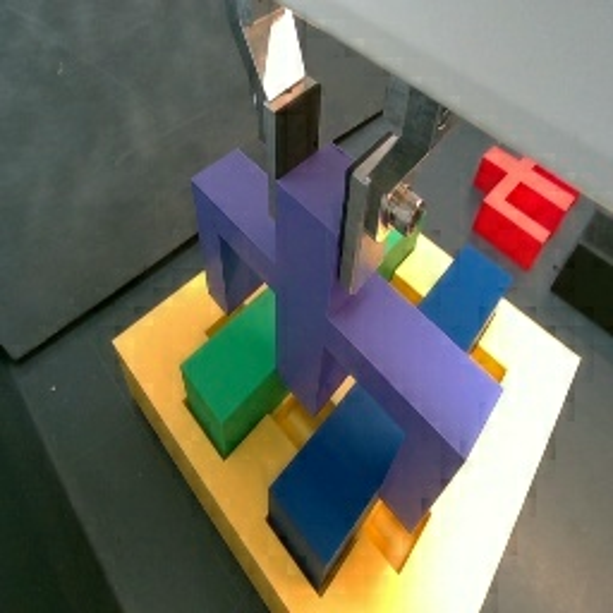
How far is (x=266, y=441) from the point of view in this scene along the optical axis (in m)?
0.217

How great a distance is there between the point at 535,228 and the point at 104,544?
42.7 centimetres

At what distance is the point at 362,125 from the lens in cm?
51.8

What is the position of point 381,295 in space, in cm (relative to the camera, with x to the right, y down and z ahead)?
(3.5, -0.4, 15.9)

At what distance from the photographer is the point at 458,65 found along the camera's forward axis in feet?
0.209

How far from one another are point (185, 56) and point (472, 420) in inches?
14.09

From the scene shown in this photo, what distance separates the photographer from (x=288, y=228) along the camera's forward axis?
5.74 inches

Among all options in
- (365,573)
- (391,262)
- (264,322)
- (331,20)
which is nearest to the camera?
(331,20)

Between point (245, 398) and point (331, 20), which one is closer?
point (331, 20)

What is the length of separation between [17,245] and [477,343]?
0.347 metres

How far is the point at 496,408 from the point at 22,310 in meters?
0.347

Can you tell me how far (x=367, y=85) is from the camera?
51.0 centimetres

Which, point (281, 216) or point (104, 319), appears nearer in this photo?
point (281, 216)

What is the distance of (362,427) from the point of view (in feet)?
0.633

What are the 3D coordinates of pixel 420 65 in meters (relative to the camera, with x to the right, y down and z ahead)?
(0.022, -0.034, 0.068)

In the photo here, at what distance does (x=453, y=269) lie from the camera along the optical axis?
0.262 metres

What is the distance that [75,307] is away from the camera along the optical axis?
12.08 inches

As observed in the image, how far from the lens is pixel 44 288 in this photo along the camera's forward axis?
29.4 centimetres

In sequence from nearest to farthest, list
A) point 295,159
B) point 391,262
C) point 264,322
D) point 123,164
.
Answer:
point 295,159, point 264,322, point 391,262, point 123,164

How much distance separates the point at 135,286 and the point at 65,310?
0.058 metres

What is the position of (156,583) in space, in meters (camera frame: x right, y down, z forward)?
(-0.085, 0.123, 0.222)

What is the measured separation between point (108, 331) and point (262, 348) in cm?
16.9

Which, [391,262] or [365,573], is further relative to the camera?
[391,262]
